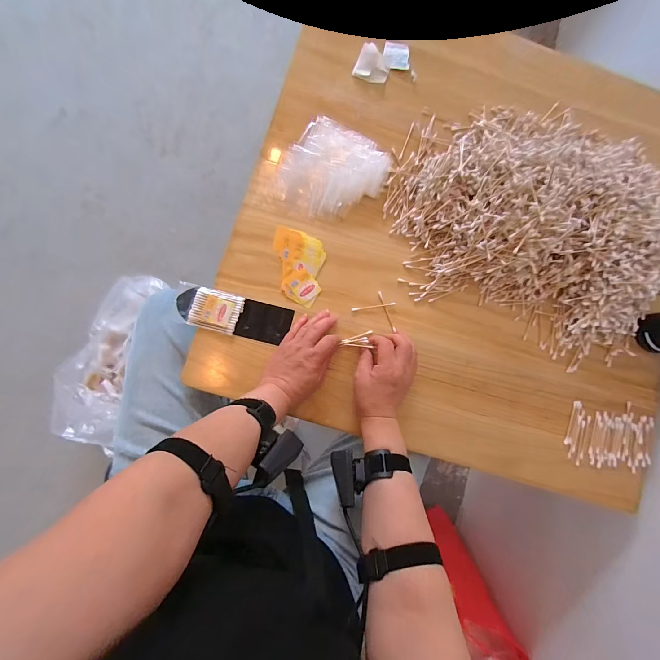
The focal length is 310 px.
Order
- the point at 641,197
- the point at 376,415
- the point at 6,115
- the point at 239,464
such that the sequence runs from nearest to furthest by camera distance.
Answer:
the point at 239,464 → the point at 376,415 → the point at 641,197 → the point at 6,115

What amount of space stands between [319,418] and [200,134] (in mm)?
1031

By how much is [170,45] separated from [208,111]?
233 millimetres

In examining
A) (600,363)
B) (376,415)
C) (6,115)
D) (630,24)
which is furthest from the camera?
(6,115)

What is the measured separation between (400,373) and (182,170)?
100.3 cm

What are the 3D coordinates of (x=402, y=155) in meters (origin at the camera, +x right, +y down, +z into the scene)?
(0.125, -0.300, 0.540)

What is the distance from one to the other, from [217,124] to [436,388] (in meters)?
1.074

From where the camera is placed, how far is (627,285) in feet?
1.558

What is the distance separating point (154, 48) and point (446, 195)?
44.23 inches

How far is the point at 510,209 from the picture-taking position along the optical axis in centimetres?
47.0

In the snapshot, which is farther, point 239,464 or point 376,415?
point 376,415

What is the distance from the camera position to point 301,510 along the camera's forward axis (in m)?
0.447

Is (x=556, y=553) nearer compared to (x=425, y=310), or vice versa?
(x=425, y=310)

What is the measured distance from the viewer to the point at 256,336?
0.496 m

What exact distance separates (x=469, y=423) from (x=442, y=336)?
0.484ft

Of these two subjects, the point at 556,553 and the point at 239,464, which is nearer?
the point at 239,464

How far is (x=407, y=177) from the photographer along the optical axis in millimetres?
532

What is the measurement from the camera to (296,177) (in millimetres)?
508

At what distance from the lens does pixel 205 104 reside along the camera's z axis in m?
1.016

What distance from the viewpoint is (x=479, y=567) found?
2.850 ft

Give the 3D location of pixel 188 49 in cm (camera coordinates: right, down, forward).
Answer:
(-45.7, -90.6, 101.3)

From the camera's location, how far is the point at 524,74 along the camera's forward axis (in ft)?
1.868

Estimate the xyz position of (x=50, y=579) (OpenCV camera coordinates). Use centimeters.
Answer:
(-13.6, 12.1, 15.2)
